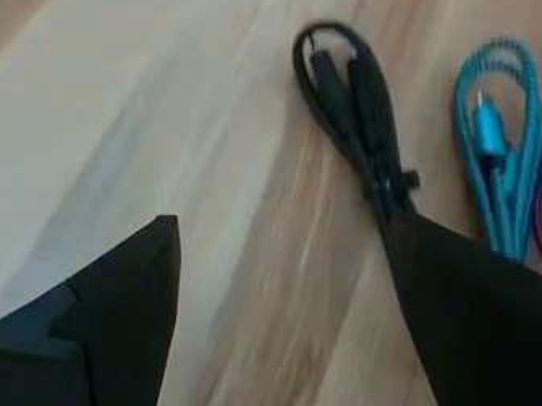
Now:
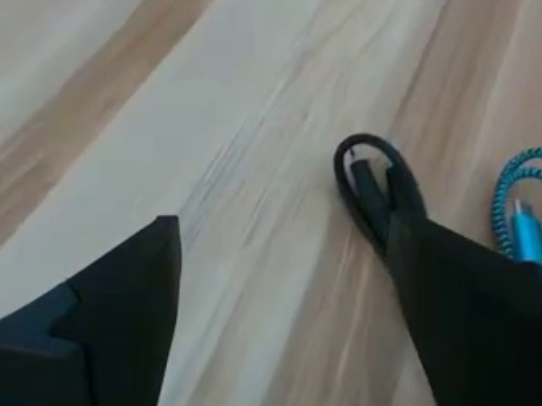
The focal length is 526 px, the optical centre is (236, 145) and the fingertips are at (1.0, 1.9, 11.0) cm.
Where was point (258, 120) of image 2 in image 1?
[208, 5]
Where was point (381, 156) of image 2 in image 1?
[343, 45]
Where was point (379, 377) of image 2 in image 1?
[339, 271]
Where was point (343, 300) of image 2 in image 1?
[303, 194]
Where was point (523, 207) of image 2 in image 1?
[484, 99]
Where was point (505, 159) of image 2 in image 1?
[469, 49]
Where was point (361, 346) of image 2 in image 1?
[322, 242]
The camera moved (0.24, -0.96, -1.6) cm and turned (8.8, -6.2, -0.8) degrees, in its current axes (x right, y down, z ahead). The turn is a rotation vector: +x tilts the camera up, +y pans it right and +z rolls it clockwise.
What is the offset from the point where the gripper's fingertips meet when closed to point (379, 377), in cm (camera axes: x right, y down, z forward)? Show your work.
In image 1: (339, 271)
Lens distortion: small
Without the rotation = (339, 271) rotated by (-8.8, 6.2, 0.8) degrees = (404, 368)
Shift in x = 404 - 379 = 25 px
Pixels from centre = 404 - 236 = 168 px
Depth = (focal length * move right - pixels from centre * move ahead) / shift = (526 * 0.24 - 168 * (-1.6)) / 25 = (126.24 - (-268.8)) / 25 = 395.04 / 25 = 15.8 cm
Right of the camera = (x - centre x) * depth / focal length = (379 - 236) * 15.8 / 526 = 4.3 cm
Down from the camera = (y - centre y) * depth / focal length = (377 - 145) * 15.8 / 526 = 7.0 cm
Offset = (right, down, depth) - fingertips = (4.3, 7.0, 15.8) - (1.0, 1.9, 11.0) = (3.3, 5.1, 4.8) cm
Would the fingertips close on that exact spot? no
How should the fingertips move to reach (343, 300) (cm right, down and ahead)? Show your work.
In image 1: (303, 194)
Lens distortion: small
Without the rotation = (303, 194) rotated by (-8.8, 6.2, 0.8) degrees = (363, 281)
Shift in x = 363 - 343 = 20 px
Pixels from centre = 363 - 236 = 127 px
Depth = (focal length * move right - pixels from centre * move ahead) / shift = (526 * 0.24 - 127 * (-1.6)) / 20 = (126.24 - (-203.2)) / 20 = 329.44 / 20 = 16.5 cm
Right of the camera = (x - centre x) * depth / focal length = (343 - 236) * 16.5 / 526 = 3.4 cm
Down from the camera = (y - centre y) * depth / focal length = (300 - 145) * 16.5 / 526 = 4.9 cm
Offset = (right, down, depth) - fingertips = (3.4, 4.9, 16.5) - (1.0, 1.9, 11.0) = (2.4, 3.0, 5.5) cm
Would the fingertips close on that exact spot? no
